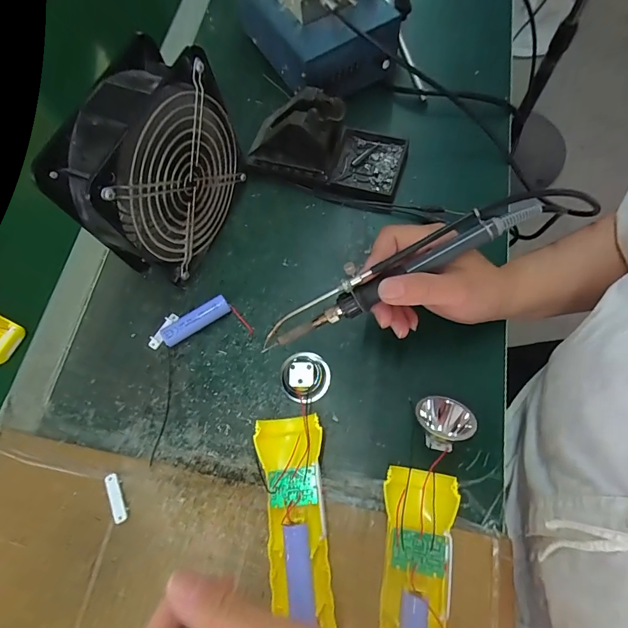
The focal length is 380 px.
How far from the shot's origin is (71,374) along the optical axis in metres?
0.339

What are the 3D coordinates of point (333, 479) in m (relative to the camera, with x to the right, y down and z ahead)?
(0.015, 0.131, 0.302)

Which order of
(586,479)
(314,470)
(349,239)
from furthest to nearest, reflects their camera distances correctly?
(349,239)
(314,470)
(586,479)

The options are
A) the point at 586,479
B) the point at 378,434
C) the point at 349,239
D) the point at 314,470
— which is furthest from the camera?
the point at 349,239

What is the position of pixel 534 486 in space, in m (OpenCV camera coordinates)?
(0.160, 0.126, 0.277)

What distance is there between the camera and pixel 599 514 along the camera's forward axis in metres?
0.208

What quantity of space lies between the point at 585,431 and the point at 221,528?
0.851 feet

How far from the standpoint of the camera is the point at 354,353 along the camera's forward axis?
13.20 inches

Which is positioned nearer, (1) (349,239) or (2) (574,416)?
(2) (574,416)

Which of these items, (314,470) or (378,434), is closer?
(314,470)

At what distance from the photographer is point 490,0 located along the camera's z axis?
440 millimetres

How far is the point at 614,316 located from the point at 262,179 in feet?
1.034

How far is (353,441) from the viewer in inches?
12.24

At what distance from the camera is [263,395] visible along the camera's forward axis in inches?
12.97

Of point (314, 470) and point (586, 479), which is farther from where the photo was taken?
point (314, 470)

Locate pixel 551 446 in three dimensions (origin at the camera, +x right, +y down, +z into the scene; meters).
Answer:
(0.166, 0.093, 0.266)

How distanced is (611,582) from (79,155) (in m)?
0.392

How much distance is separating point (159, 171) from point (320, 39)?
0.208m

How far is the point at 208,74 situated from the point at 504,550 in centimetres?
40.5

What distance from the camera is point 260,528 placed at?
288mm

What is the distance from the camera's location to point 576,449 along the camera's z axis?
23.6cm

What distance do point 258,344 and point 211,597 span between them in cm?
19.3

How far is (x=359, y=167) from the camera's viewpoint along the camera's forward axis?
389 mm
